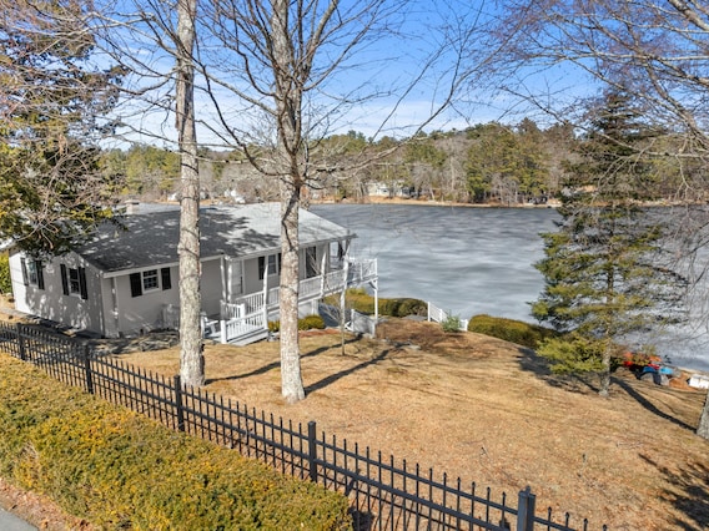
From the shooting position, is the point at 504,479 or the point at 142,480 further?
the point at 504,479

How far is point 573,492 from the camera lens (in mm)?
6069

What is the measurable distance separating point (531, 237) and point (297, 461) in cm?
4788

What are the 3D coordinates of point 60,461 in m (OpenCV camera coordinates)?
(-2.96, 1.98, 5.03)

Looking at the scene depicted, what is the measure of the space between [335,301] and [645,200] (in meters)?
14.6

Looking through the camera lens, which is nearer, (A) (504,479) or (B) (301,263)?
(A) (504,479)

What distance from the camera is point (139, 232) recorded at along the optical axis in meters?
18.0

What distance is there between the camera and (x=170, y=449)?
491 cm

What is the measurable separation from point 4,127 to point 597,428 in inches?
432

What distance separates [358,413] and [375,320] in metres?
13.5

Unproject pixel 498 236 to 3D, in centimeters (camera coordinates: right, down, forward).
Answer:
(1511, -307, 5103)

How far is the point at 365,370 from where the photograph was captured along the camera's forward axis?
1221 cm

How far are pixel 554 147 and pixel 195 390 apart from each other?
27.8ft

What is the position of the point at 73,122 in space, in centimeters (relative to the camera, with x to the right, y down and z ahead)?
(-424, -216, 754)

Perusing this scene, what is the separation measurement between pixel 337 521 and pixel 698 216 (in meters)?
8.01

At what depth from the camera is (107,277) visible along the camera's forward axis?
14855 mm

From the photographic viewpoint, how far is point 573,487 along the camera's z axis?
245 inches

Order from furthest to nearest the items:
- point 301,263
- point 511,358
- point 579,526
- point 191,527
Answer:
point 301,263 → point 511,358 → point 579,526 → point 191,527

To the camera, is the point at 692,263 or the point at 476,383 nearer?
the point at 692,263

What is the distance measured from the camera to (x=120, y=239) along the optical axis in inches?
669

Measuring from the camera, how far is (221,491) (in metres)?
4.15

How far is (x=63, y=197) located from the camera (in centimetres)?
1036

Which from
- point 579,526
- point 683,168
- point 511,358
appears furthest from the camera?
point 511,358
